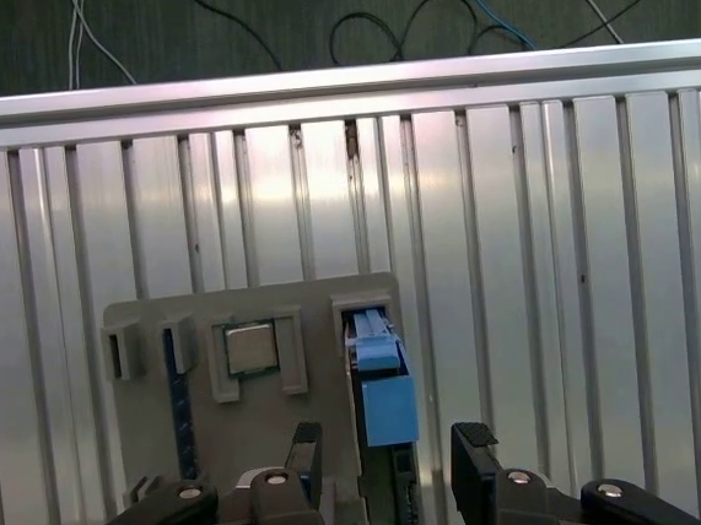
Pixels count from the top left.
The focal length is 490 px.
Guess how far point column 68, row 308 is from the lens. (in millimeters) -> Its depth is about 349 mm.
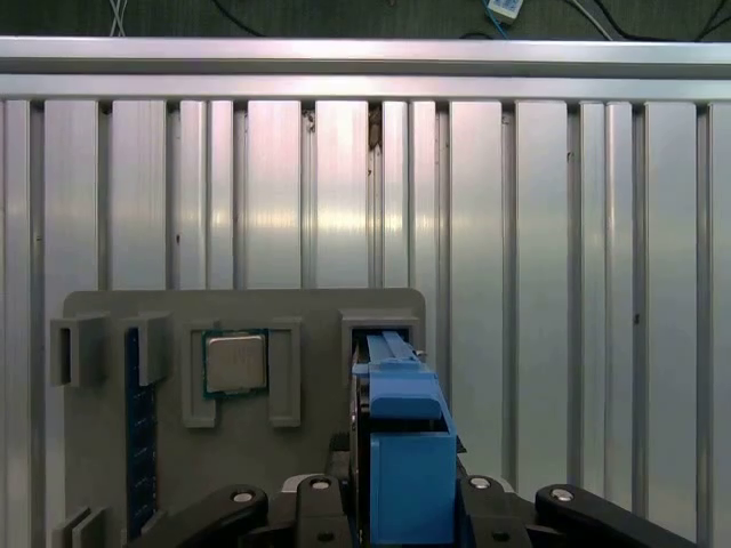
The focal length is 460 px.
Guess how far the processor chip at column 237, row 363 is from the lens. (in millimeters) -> Its depth is about 250 mm.
